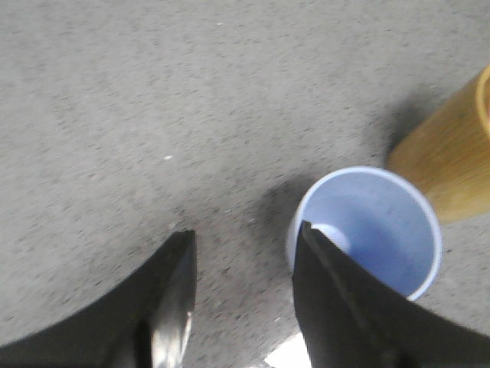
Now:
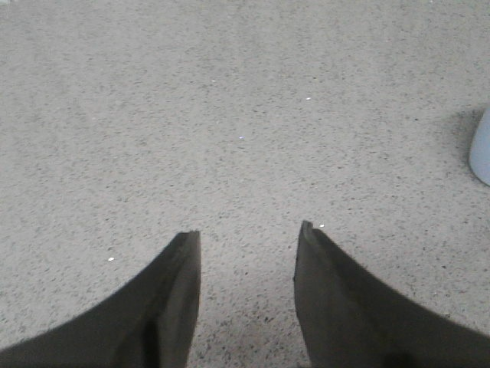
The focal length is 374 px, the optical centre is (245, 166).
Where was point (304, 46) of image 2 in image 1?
[67, 124]
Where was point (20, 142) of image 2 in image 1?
out of view
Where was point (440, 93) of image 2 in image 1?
[247, 166]
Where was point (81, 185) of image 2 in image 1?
out of view
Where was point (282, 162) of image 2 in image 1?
hidden
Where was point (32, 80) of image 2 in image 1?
out of view
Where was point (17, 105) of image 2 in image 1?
out of view
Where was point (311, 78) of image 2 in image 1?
[86, 176]
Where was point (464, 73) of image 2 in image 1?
[269, 130]
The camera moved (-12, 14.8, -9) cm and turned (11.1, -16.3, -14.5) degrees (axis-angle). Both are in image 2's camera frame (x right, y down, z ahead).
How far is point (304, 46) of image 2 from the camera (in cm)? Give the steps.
Same point in image 1: (67, 124)
Lens distortion: small
Without the rotation = (67, 124) rotated by (-11.1, 16.3, 14.5) degrees = (191, 170)
Disparity in y = 170 - 46 = 124 px
Pixels from centre = 170 - 166 = 4 px
Depth = (focal length × move down - pixels from centre × move ahead) / disparity = (374 × 14.8 - 4 × (-9)) / 124 = (5535.2 - (-36)) / 124 = 5571.2 / 124 = 44.9 cm
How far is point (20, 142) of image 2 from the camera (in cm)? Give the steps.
Same point in image 1: out of view, so can't triangulate
Depth ≈ 41.4 cm
